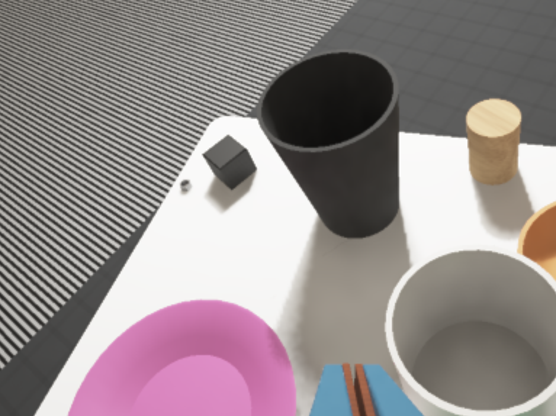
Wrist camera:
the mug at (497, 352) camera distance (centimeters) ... 31
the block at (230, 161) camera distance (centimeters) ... 44
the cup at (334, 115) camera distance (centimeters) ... 39
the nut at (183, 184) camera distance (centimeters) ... 48
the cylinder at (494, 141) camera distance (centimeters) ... 35
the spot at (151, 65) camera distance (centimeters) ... 231
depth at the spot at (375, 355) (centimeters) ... 34
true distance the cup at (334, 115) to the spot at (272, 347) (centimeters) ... 16
